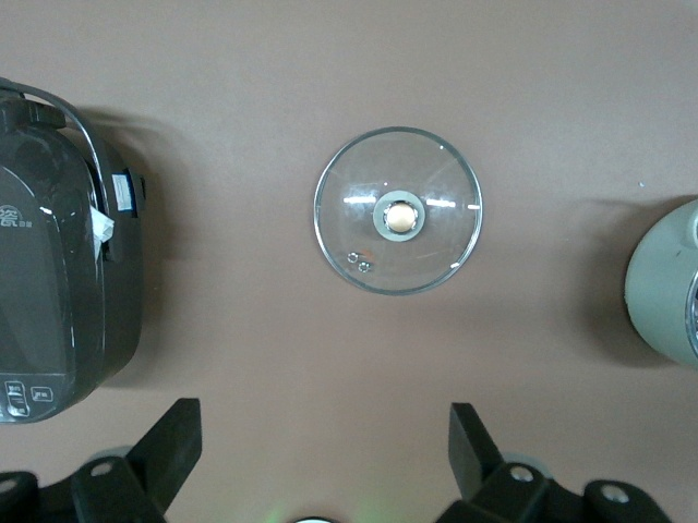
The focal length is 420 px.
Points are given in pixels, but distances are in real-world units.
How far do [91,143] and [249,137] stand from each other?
0.665 ft

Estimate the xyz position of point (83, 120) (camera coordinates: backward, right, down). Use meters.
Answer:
(-0.465, -0.298, -0.162)

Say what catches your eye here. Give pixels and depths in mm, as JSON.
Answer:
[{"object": "lid", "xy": [398, 210], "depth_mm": 560}, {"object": "cooker", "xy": [60, 250], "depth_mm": 431}]

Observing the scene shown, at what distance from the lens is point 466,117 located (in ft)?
1.936

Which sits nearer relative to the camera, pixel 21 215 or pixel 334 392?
pixel 21 215

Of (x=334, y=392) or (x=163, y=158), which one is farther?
(x=334, y=392)

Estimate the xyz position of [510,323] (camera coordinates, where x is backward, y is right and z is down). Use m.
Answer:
(-0.644, 0.242, 0.087)

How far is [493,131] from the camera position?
59.4 centimetres

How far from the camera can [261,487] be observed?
0.700 meters

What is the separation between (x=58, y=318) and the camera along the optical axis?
445mm

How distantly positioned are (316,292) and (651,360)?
20.89 inches

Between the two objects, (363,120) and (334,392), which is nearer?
(363,120)

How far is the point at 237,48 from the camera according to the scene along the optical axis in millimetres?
576

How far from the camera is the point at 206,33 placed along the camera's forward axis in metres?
0.573

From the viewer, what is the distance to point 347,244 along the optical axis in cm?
62.4

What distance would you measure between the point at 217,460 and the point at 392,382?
0.317 m

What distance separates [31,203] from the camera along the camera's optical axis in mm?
415

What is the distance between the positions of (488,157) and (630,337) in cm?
35.8
